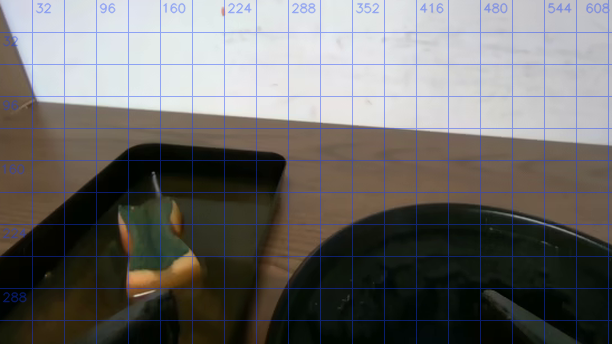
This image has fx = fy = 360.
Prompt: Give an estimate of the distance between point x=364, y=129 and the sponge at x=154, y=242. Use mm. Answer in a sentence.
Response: The sponge at x=154, y=242 lies at a distance from point x=364, y=129 of about 394 mm.

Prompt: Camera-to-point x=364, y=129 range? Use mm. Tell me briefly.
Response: Point x=364, y=129 sits 607 mm from the camera.

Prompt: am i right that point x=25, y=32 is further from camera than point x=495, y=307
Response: Yep

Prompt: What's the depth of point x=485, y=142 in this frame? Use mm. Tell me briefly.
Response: The camera sees point x=485, y=142 at a depth of 575 mm.

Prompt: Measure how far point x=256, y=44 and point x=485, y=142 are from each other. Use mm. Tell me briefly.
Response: Point x=256, y=44 and point x=485, y=142 are 399 mm apart.

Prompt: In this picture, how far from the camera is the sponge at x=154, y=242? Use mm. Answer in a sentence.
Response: The sponge at x=154, y=242 appears at a camera distance of 313 mm.

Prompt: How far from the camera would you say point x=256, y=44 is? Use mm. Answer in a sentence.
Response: The distance from the camera to point x=256, y=44 comes out to 576 mm.

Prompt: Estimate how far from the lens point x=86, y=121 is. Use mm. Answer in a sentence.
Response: From where the picture was taken, point x=86, y=121 is about 608 mm away.

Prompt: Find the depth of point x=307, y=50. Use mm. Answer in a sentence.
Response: Seen from the camera, point x=307, y=50 lies at a depth of 569 mm.

